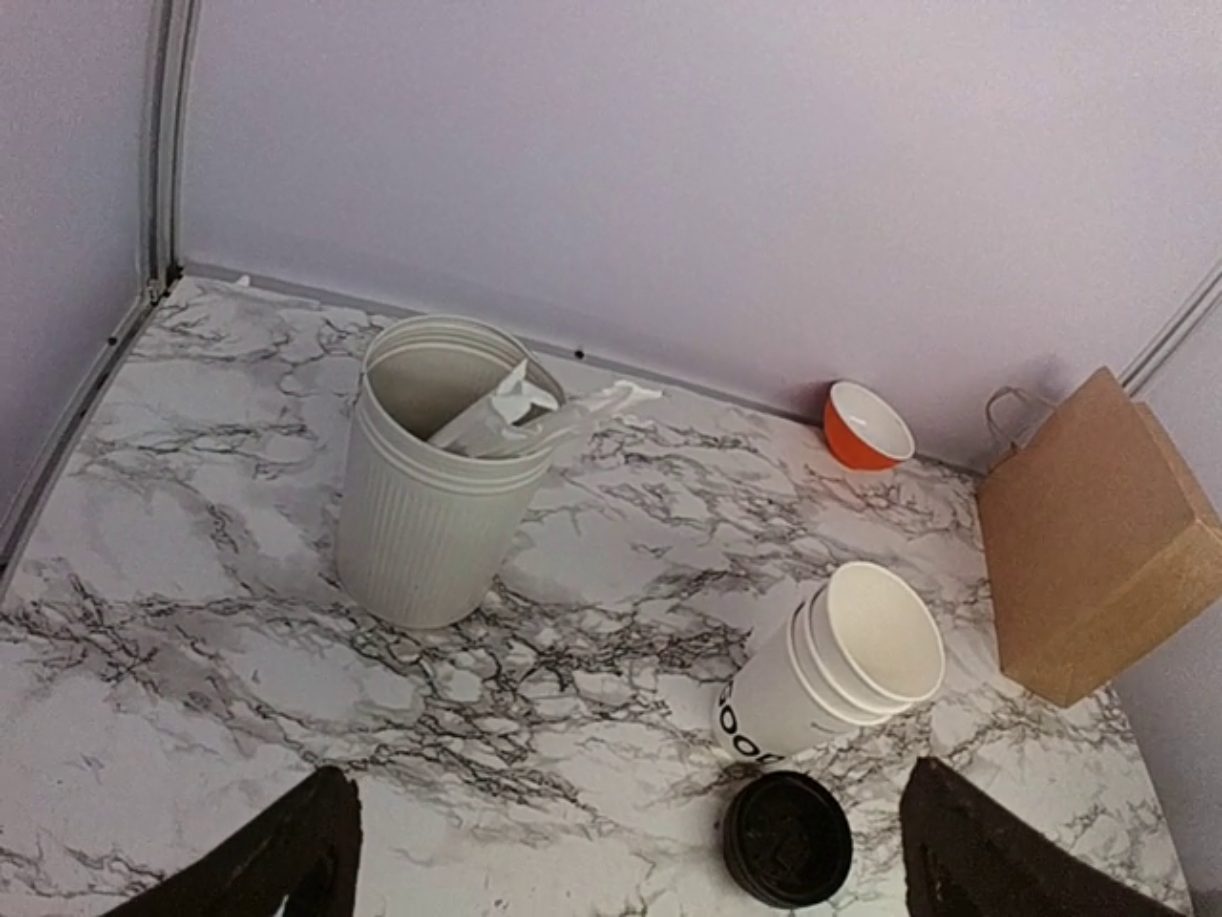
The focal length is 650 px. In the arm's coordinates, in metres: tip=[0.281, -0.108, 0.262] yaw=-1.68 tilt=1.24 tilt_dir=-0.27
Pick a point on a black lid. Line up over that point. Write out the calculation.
Black lid: pixel (787, 841)
Where the gripper would land: (421, 908)
Offset right in the picture ≈ 0.216 m
Offset up in the picture ≈ 0.051 m
Picture right, in the arm's axes = (cos(yaw), sin(yaw)) = (cos(-1.68), sin(-1.68)) = (-0.109, -0.994)
Picture up, in the arm's axes = (-sin(yaw), cos(yaw)) = (0.994, -0.109)
Move = offset right · picture right + offset up · picture up = 0.216 · (-0.109, -0.994) + 0.051 · (0.994, -0.109) = (0.027, -0.220) m
Goal = tip + move = (0.281, -0.108) + (0.027, -0.220) = (0.308, -0.328) m
Distance to move = √(0.027² + (-0.220)²) = 0.222 m
Lined up already (within 0.02 m)? 0.222 ≥ 0.02, so no
